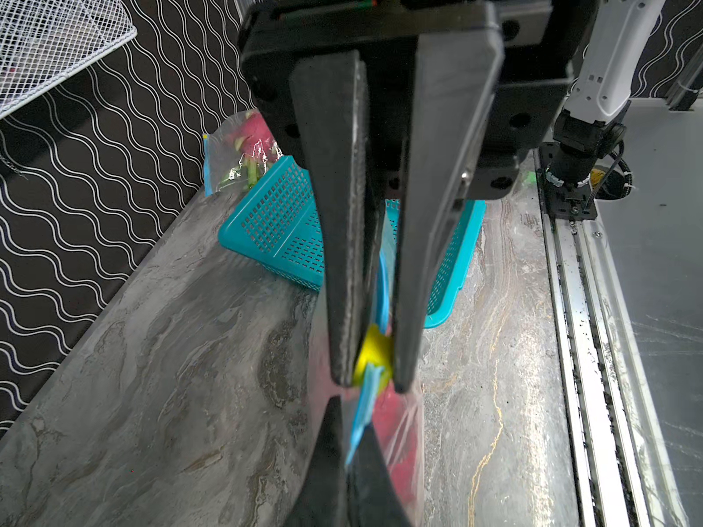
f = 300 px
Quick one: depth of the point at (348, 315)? 0.069 meters.
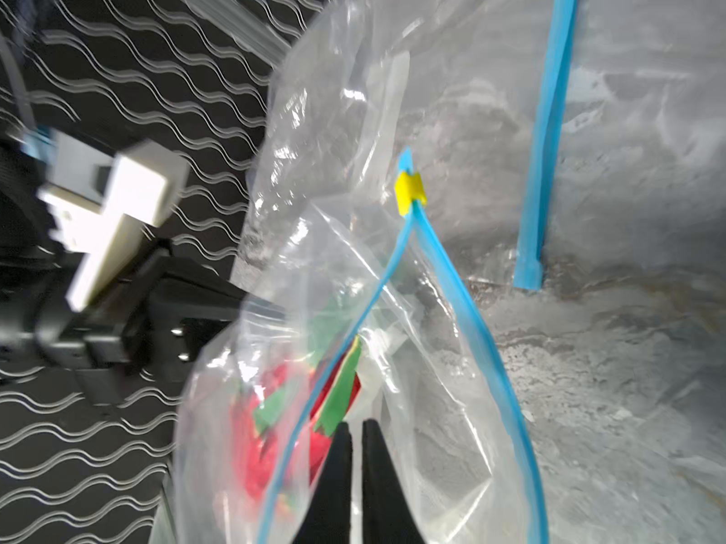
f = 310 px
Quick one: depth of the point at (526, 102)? 0.206 meters.
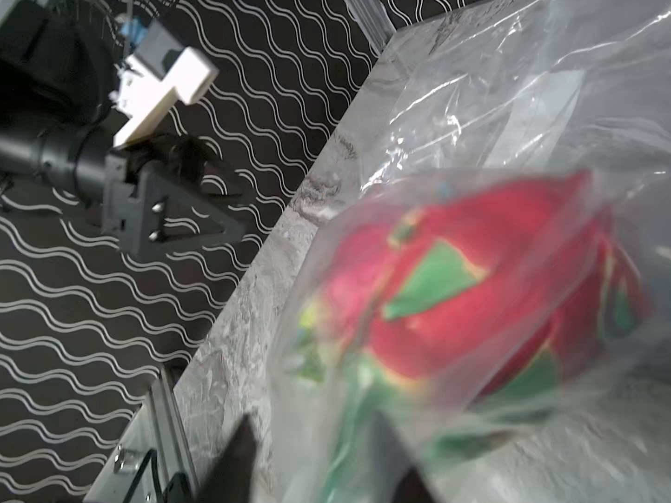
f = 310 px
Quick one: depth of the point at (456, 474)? 0.225 meters.
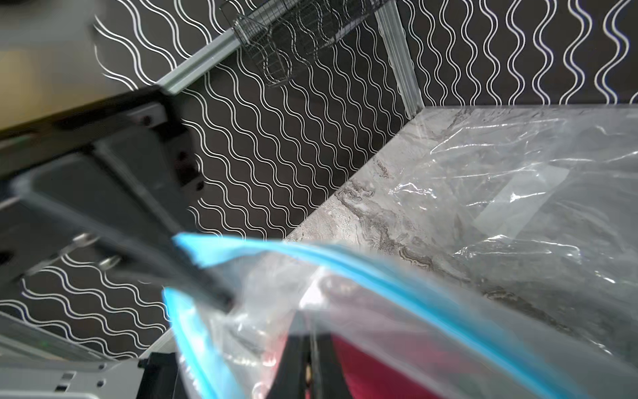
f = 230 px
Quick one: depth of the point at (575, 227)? 0.288 meters.
